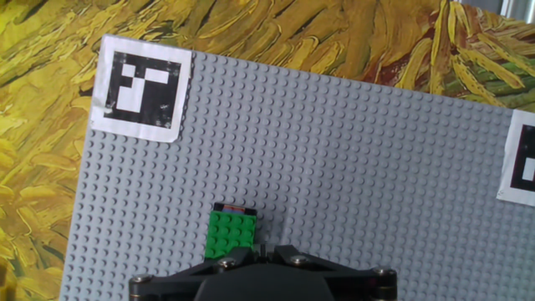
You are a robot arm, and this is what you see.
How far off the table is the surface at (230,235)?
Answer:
It's 2.5 cm up.
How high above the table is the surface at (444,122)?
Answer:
Its height is 0.0 cm.
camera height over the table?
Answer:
The camera is at 29.0 cm.
